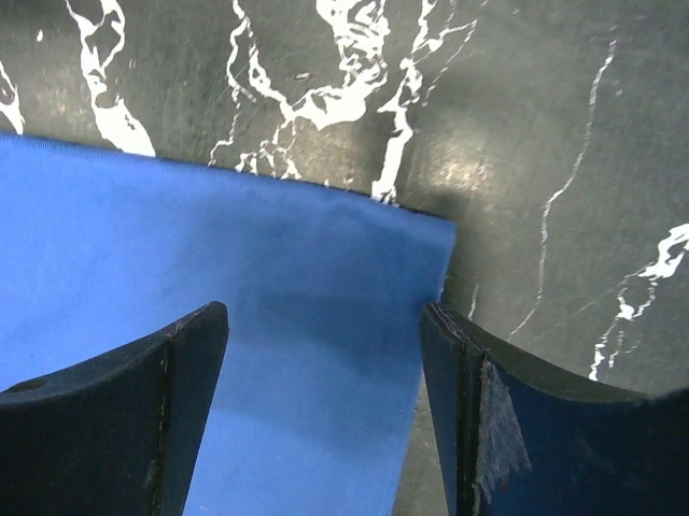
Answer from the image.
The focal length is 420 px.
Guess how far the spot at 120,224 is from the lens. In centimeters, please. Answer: roughly 16.3cm
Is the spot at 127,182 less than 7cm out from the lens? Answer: nope
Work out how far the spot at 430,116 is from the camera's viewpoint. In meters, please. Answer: roughly 0.147m
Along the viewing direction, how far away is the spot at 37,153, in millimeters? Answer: roughly 159mm
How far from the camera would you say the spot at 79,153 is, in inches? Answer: roughly 6.3in
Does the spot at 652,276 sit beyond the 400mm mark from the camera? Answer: nope
